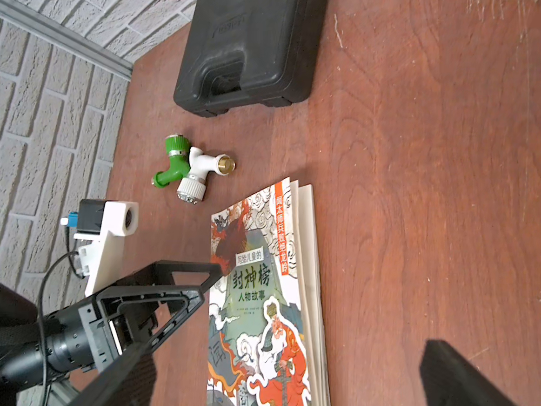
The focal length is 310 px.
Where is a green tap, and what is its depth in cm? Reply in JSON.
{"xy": [178, 144], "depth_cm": 52.7}
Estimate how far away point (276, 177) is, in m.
0.40
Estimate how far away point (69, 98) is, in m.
0.78
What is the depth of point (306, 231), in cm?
35.2
